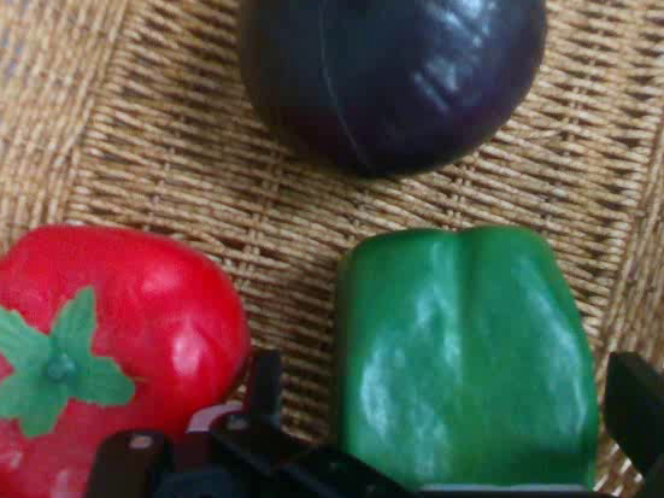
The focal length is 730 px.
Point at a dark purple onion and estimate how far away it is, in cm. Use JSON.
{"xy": [389, 50], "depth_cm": 17.1}
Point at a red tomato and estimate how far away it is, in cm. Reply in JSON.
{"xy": [89, 362], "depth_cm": 16.6}
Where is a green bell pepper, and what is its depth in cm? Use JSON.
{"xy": [469, 350], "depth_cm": 17.0}
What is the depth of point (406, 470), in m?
0.17
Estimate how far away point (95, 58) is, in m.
0.23
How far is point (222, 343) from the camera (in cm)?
17.6
